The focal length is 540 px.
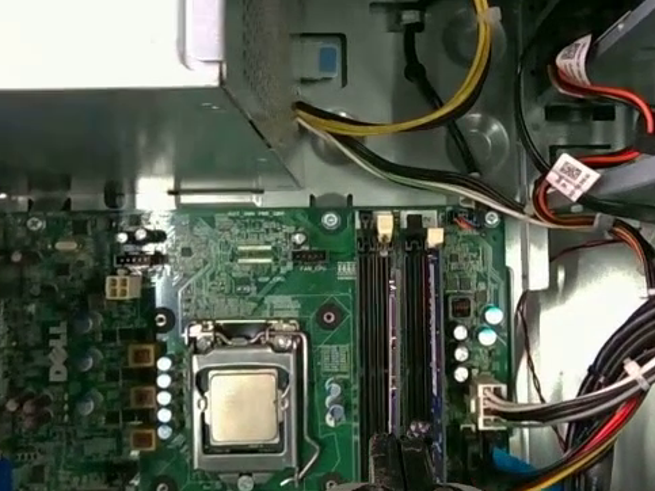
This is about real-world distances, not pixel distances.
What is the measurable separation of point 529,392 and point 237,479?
139mm

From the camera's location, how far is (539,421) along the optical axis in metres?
0.195

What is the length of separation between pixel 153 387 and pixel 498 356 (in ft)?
0.493

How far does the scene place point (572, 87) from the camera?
0.609ft

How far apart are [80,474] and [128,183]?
5.16 inches

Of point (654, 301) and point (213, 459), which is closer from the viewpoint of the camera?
point (654, 301)

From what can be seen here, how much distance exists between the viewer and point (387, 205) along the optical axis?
0.250m

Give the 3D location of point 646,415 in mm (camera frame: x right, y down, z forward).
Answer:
(156, 83, 250)

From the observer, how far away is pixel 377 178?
0.251 meters

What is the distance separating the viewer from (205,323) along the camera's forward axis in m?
0.241

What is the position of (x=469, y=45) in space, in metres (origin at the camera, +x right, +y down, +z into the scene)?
(0.068, -0.096, 0.252)

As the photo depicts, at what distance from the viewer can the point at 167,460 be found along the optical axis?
0.797ft

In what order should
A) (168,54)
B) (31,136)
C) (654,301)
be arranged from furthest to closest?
(654,301) → (31,136) → (168,54)

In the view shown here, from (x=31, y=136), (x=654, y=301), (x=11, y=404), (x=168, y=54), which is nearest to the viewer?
(x=168, y=54)

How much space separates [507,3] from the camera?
24.8 centimetres

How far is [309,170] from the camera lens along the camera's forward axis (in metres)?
0.254

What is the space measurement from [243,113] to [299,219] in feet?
0.401

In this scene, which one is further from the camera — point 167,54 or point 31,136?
point 31,136

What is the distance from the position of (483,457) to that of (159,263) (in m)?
0.163

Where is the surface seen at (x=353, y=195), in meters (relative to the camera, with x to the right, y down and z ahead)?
(0.012, -0.023, 0.252)

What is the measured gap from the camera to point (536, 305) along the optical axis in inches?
9.84

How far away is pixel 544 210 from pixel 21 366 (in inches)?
9.38

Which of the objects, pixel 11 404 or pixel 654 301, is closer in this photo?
pixel 654 301
